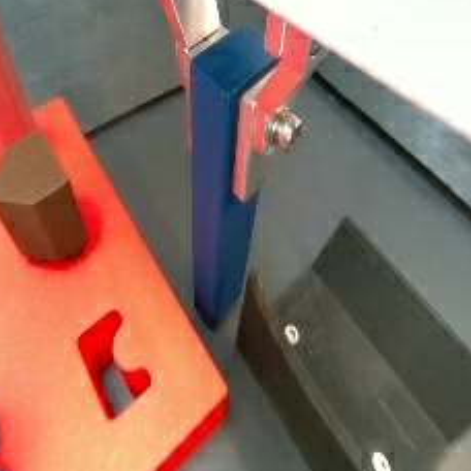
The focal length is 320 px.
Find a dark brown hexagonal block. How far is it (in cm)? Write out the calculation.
Location: (29, 191)
Endpoints: (2, 221), (68, 186)
Span in the image = √((68 − 2)² + (221 − 186)²) = 75 px
Physical span ≈ 3.9 cm
Distance = focal length × physical span / span in the image = 320 × 3.9 / 75 = 16.6 cm
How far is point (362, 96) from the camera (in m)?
0.343
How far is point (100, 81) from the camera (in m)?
0.322
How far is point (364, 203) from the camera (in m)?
0.296
